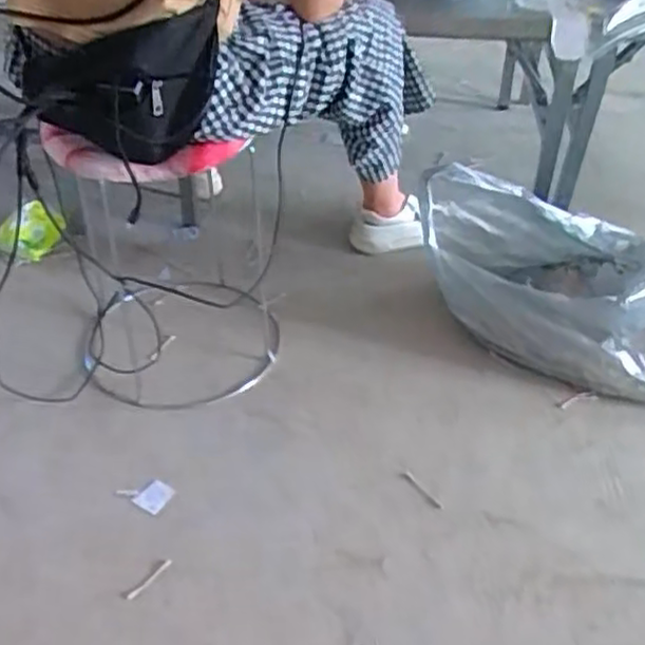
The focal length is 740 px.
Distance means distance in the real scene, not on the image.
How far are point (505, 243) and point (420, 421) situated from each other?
0.37m

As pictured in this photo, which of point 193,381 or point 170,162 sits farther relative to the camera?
point 193,381

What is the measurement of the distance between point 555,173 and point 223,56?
2.769ft

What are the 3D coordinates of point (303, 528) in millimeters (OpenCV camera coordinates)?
(-27, 288, 1027)

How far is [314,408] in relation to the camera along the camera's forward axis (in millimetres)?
1203

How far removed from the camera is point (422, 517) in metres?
1.06

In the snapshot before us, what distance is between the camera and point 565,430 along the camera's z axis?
1.18 m

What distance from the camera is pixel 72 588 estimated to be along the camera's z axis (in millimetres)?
939

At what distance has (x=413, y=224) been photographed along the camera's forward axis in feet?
5.00

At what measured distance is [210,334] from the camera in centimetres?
135.7

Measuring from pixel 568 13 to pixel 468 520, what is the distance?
836mm

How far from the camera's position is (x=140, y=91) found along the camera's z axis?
0.83 m

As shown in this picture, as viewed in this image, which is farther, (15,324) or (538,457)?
(15,324)

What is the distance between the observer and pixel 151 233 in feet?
5.11

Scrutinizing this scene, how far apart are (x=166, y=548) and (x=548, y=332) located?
70.1cm

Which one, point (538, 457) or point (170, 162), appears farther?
point (538, 457)

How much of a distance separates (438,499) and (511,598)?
0.555 feet

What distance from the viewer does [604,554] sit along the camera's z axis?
39.78 inches

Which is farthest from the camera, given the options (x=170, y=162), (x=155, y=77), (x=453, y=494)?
(x=453, y=494)

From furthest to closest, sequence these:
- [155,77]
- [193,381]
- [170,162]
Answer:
[193,381]
[170,162]
[155,77]

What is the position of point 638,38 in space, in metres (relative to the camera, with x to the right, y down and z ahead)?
(0.547, -0.492, 1.323)

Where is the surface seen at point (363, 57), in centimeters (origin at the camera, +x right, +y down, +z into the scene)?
(6.1, -40.0, 113.2)

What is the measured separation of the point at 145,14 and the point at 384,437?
0.69 metres
